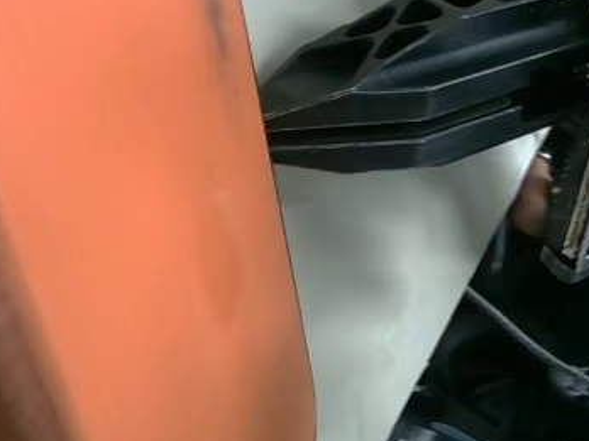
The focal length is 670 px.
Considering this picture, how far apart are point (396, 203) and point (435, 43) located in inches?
3.28

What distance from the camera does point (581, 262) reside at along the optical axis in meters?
0.160

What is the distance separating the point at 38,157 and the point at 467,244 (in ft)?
0.646

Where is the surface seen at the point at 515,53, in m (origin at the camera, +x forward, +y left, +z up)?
(0.117, -0.040, 0.031)

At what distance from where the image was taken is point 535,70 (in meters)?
0.121

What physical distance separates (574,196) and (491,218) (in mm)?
103

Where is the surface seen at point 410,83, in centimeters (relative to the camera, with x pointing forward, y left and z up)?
(11.0, -1.9, 2.3)

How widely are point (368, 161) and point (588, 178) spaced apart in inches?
2.45

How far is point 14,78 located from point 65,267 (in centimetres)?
1.7

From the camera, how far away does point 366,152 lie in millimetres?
114

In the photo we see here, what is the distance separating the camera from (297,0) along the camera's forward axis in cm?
13.7

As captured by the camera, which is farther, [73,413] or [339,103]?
[339,103]

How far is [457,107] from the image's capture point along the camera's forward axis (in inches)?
4.54

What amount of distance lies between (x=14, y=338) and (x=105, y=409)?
0.040ft

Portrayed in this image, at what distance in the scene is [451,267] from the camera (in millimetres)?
225

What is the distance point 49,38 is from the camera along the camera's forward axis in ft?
0.199

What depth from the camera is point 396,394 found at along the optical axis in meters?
0.194

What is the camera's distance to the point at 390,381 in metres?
0.192

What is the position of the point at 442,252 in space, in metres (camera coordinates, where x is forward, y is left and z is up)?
(0.219, -0.049, -0.011)
